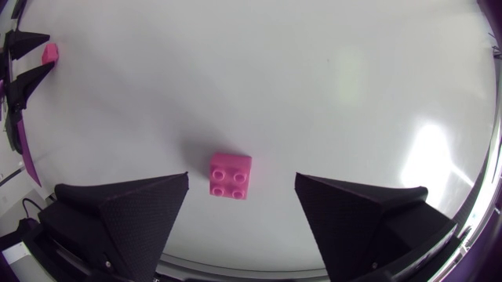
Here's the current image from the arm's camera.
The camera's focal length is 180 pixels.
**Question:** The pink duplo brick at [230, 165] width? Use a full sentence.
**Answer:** In reality, the pink duplo brick at [230, 165] is 0.029 metres wide.

